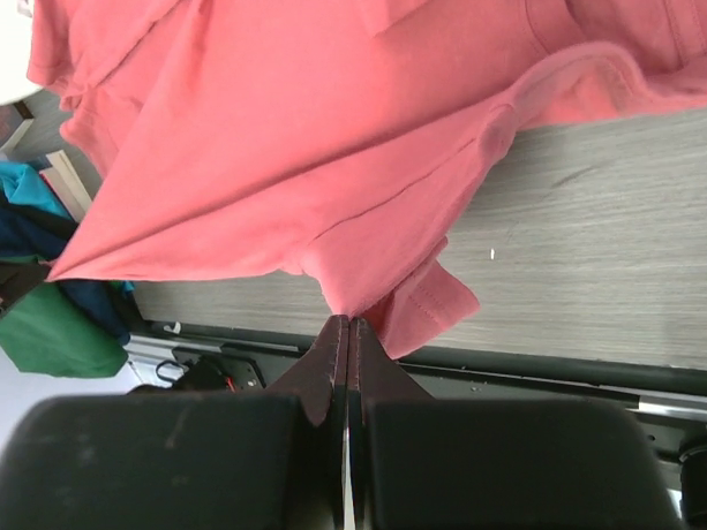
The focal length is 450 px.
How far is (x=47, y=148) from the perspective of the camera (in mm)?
630

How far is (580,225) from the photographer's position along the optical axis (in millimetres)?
299

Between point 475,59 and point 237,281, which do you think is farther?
point 237,281

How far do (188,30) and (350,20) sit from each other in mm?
144

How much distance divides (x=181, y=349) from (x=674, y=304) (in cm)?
65.6

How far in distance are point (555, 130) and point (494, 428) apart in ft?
0.94

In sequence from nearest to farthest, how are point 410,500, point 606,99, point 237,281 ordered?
point 410,500, point 606,99, point 237,281

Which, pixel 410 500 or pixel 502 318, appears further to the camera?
pixel 502 318

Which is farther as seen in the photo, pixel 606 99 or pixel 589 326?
pixel 589 326

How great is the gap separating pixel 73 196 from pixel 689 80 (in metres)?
0.68

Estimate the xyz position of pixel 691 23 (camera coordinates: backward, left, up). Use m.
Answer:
(-0.217, -0.165, 0.118)

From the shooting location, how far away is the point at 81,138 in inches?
21.29

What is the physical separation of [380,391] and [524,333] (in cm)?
31.5

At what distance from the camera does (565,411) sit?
34 mm

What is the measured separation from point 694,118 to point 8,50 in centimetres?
61.9

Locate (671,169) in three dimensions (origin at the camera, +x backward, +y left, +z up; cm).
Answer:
(-25.5, -18.4, 5.5)

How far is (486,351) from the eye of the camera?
1.311 feet

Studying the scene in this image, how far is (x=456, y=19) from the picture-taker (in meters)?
0.27

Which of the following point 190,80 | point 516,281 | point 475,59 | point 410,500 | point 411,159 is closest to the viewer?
point 410,500

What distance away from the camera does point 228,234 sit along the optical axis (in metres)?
0.40

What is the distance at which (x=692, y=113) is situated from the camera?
9.35 inches

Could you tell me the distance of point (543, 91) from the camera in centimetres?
24.5

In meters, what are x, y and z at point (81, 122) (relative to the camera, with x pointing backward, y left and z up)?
(-0.518, 0.312, 0.163)
